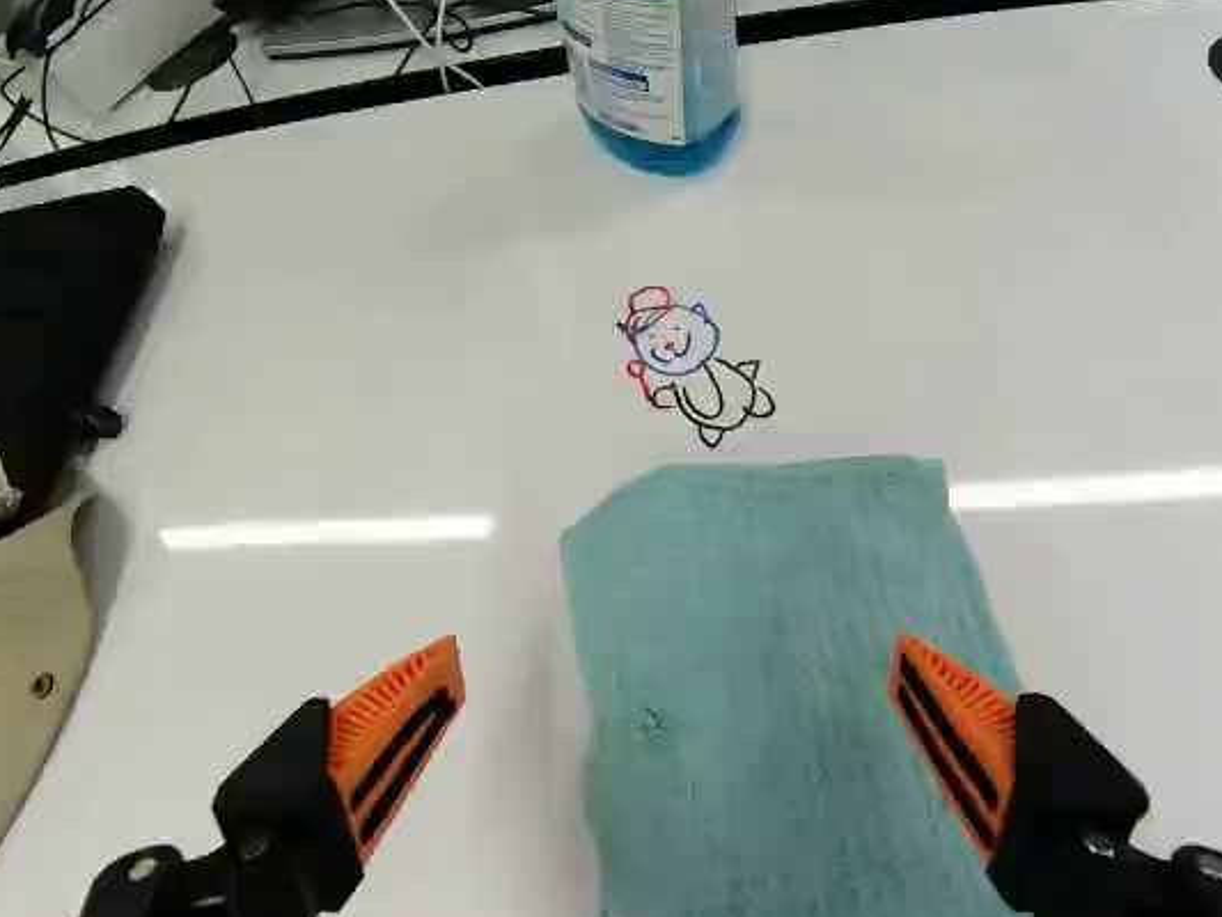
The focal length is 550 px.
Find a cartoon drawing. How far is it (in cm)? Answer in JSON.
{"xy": [677, 340], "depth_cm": 29.9}
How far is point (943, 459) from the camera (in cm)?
25.4
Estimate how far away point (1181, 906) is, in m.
0.096
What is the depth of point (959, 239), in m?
0.303
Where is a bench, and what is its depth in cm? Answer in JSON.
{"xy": [374, 416], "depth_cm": 30.4}
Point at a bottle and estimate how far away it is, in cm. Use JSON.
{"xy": [643, 63], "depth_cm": 29.2}
